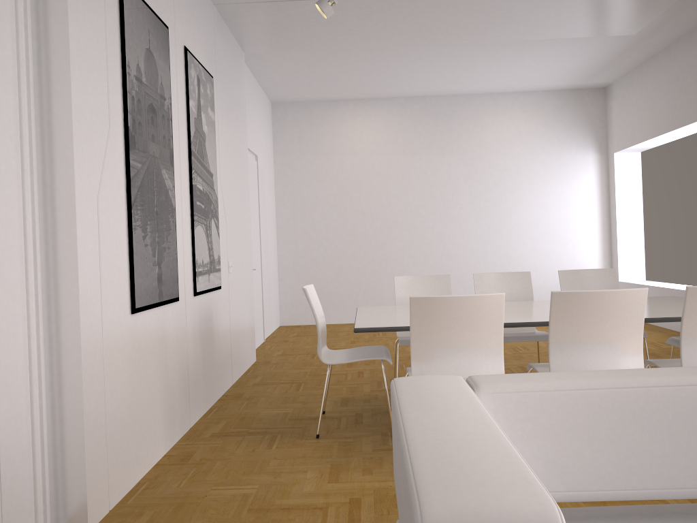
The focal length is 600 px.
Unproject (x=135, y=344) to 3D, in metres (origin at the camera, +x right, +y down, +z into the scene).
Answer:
(-1.12, 0.51, 3.19)

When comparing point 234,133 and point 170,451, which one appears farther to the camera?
point 234,133

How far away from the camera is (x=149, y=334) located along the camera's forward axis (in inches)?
134

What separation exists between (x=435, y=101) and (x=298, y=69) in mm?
2583

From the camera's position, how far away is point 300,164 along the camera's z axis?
946 cm

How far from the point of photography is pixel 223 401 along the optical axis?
4.79 meters

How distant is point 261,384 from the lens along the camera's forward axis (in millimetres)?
5356

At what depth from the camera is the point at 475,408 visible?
119 cm

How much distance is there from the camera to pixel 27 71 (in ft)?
8.21

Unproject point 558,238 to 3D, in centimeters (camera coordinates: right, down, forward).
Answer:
(325, -16, 935)

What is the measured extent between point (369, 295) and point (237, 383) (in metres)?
4.26

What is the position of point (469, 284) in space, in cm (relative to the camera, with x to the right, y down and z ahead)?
(188, 55, 939)

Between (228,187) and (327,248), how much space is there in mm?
4058

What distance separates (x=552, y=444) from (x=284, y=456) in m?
2.39

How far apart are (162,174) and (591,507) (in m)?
2.99

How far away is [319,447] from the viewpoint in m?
3.60

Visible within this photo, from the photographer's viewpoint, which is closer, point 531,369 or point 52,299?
point 52,299

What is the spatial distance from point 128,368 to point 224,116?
3007 millimetres

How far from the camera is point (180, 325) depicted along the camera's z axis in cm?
395

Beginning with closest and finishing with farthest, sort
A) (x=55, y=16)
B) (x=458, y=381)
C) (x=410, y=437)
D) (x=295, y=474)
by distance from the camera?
1. (x=410, y=437)
2. (x=458, y=381)
3. (x=55, y=16)
4. (x=295, y=474)

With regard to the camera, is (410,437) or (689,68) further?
(689,68)

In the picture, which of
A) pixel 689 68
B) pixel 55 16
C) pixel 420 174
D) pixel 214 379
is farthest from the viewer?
pixel 420 174

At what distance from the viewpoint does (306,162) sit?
9459 millimetres
